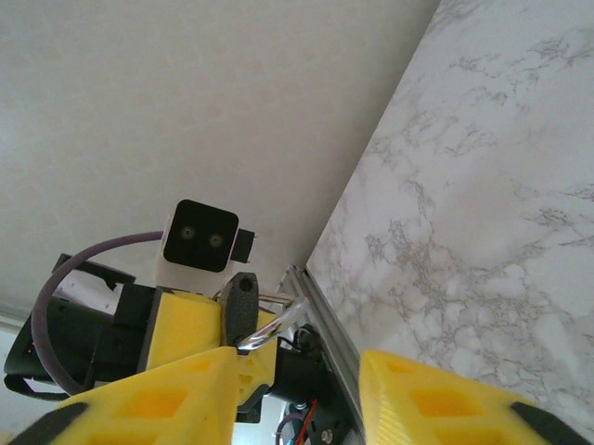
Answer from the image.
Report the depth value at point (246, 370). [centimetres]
15.7
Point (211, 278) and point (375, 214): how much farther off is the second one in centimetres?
29.2
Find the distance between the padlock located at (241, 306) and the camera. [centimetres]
13.9
